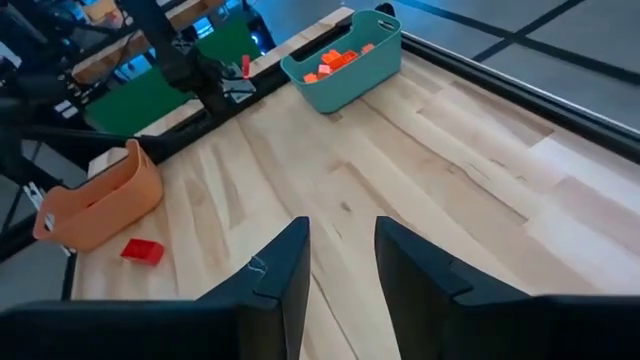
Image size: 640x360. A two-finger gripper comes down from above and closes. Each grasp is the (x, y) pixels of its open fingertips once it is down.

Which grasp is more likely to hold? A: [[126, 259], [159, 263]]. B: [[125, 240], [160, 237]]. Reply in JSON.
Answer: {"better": "A", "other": "slips"}

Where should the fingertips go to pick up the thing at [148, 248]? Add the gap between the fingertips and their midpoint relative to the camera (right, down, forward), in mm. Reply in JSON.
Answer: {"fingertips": [[134, 273], [160, 237]], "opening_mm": 64, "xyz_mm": [-271, 123, 514]}

